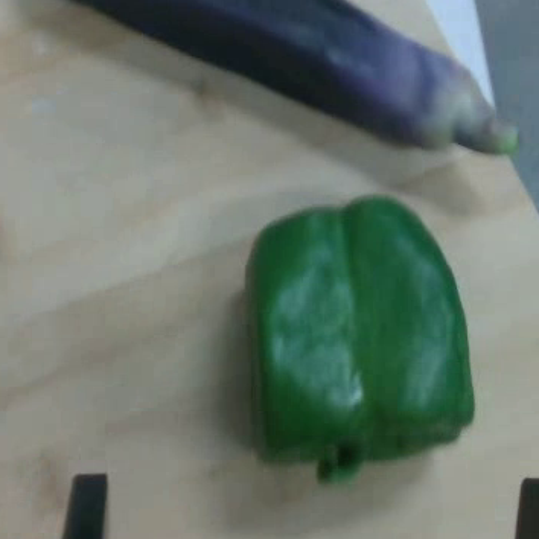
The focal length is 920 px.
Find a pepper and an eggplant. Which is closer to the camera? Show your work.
Pepper: pixel (361, 332), depth ≈ 26.4 cm
Eggplant: pixel (276, 40), depth ≈ 32.6 cm
Depths: 26.4 < 32.6
Closer: pepper
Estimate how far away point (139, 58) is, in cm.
35.6
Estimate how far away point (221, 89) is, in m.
0.350
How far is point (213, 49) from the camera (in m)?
0.345
